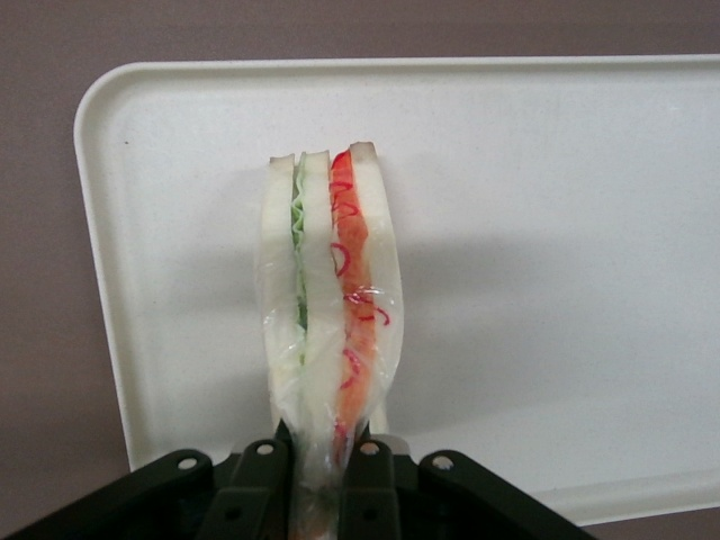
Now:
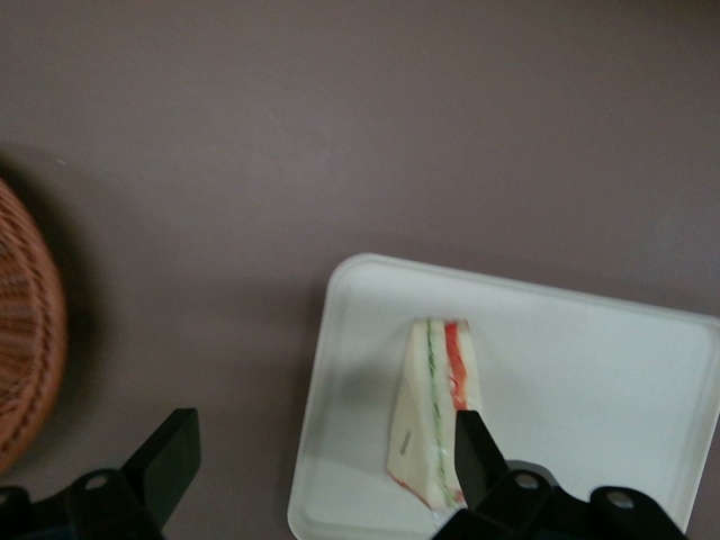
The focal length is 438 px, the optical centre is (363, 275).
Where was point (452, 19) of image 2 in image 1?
out of view
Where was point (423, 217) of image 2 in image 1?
out of view
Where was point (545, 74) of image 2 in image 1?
out of view
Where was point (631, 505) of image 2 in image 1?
on the gripper
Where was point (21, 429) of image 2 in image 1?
out of view
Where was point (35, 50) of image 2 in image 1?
out of view
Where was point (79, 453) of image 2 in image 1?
out of view
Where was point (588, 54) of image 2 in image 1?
out of view
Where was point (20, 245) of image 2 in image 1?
out of view
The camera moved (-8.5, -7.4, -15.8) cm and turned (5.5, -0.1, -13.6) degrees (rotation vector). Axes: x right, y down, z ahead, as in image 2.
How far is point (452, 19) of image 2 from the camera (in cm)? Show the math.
Match in image 1: out of view, so can't triangulate
Depth ≈ 35.2 cm
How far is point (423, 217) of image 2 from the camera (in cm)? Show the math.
Match in image 1: out of view, so can't triangulate
Depth ≈ 36.8 cm
